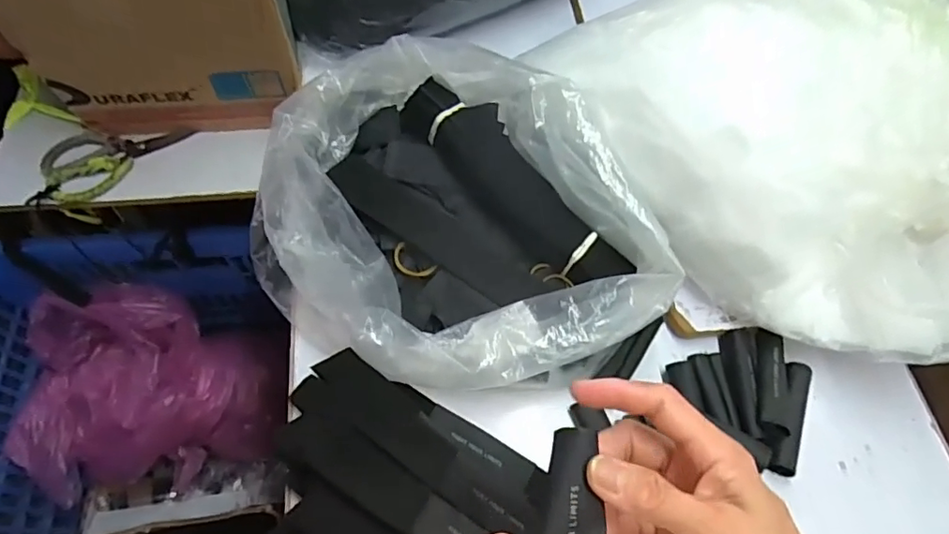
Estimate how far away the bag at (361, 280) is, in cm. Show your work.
Opposite edges: (250, 254), (674, 254)
Physical span ≈ 40.5 cm
Apparent span = 674 - 250 = 424 px
Focal length ≈ 550 px
Distance from the camera = focal length · physical span / apparent span = 550 · 40.5 / 424 = 52.5 cm
